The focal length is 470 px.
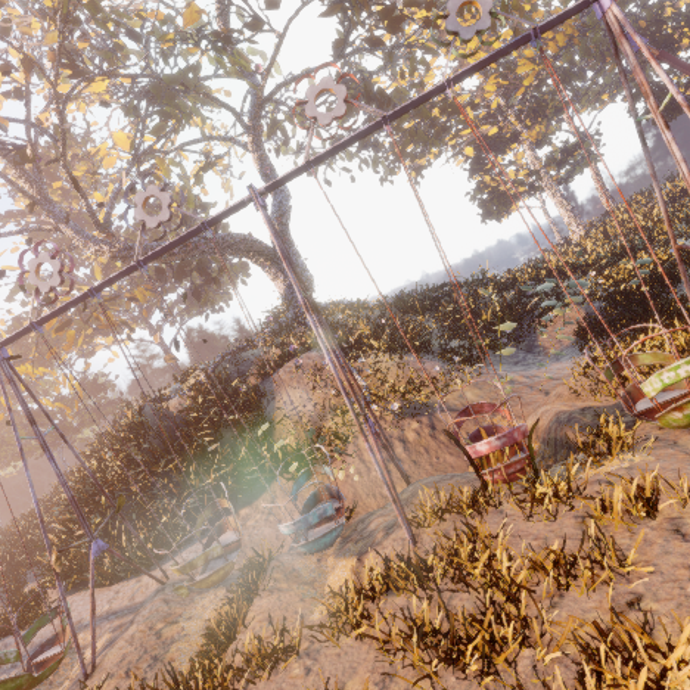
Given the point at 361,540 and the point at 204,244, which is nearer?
the point at 361,540

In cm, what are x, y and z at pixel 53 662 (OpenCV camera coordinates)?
(-586, 640, 877)

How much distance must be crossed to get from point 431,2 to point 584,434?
1998 cm

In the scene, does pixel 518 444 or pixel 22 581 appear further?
pixel 22 581

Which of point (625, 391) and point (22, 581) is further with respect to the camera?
point (22, 581)

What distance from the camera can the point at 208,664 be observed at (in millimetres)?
6080

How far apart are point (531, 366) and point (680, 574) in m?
11.7

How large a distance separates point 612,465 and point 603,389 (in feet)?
13.1

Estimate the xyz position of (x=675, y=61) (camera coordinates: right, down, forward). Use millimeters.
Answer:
(4828, -4144, 7543)

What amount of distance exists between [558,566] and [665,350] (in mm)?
7141

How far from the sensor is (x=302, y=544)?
784cm

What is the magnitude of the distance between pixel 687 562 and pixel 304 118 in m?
30.5

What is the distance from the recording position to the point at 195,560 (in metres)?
8.37

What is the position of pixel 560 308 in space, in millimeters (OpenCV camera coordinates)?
(7751, -1245, 17824)

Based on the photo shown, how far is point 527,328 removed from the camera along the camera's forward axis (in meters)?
18.2

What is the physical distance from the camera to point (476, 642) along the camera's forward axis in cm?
426

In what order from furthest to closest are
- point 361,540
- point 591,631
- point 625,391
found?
1. point 361,540
2. point 625,391
3. point 591,631

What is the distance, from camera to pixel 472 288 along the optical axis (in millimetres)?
20710

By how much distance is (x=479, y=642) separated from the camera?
14.3 feet

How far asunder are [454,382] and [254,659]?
9424 mm

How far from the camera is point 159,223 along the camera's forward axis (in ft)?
27.6

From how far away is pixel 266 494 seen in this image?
43.8ft

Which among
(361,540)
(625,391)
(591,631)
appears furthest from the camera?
(361,540)
